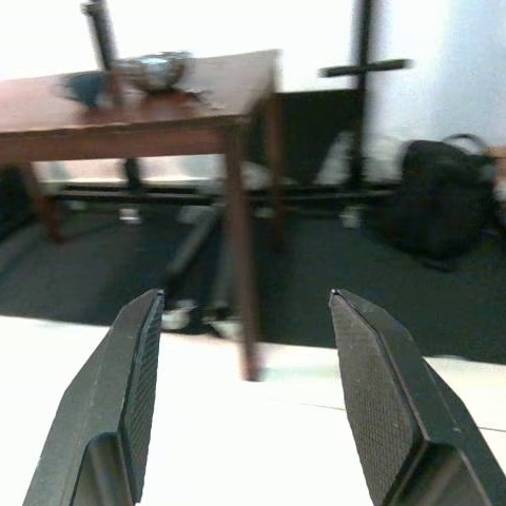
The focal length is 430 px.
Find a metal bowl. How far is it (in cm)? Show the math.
Location: (151, 73)
Opposite edges: (124, 77), (185, 68)
Size in the image = sqrt((185 - 124)^2 + (77 - 68)^2) = 62 px
Real size: about 13.9 cm
Distance = focal length * real size / size in the image = 430 * 13.9 / 62 = 96.4 cm
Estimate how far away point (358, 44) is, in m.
1.284
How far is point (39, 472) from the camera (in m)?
0.065
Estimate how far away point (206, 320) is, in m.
1.132
